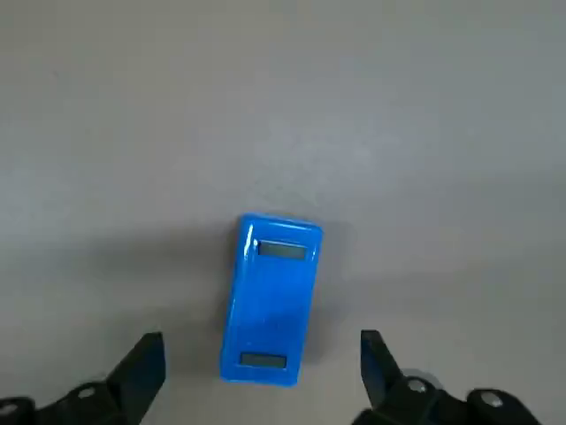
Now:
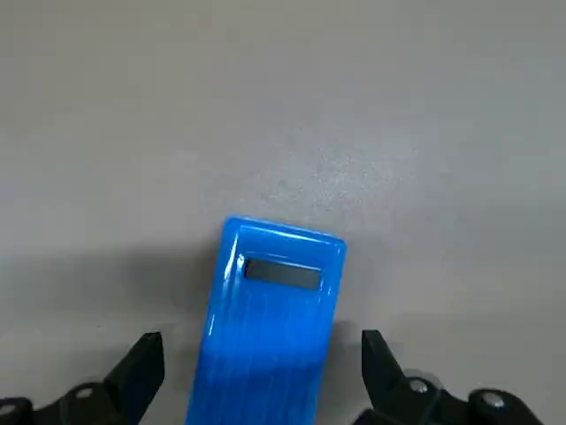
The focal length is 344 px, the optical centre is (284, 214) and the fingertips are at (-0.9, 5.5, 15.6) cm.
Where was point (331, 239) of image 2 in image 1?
[312, 226]
